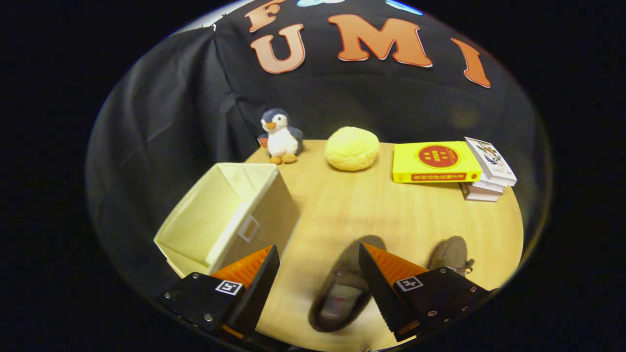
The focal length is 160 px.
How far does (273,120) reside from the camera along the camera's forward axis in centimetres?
47.0

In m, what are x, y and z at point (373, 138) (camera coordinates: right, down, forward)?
(0.159, -0.147, 0.429)

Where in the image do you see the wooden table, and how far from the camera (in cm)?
[391,215], 33.0 cm

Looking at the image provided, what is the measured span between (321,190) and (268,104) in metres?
0.648

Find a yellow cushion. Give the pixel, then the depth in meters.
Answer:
(352, 148), 0.416 meters

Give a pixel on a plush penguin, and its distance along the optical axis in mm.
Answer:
(280,135), 519 mm

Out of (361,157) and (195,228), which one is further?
(361,157)

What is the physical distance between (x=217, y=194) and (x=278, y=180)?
177 millimetres

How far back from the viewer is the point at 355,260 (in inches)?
10.65

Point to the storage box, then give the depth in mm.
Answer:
(220, 215), 342 mm

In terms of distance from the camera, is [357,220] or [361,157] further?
[361,157]

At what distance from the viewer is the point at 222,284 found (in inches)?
2.43

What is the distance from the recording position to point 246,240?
20.0 centimetres

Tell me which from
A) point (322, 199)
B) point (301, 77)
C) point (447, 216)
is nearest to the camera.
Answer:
point (447, 216)

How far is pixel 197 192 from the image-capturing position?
10.75 inches

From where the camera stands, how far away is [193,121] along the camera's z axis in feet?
2.006

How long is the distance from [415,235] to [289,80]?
802 millimetres

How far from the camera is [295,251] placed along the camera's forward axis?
311 mm

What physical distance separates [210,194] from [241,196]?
0.101m

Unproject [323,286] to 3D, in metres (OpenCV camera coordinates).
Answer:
(0.009, 0.222, 0.239)

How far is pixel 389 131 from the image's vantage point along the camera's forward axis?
0.579m
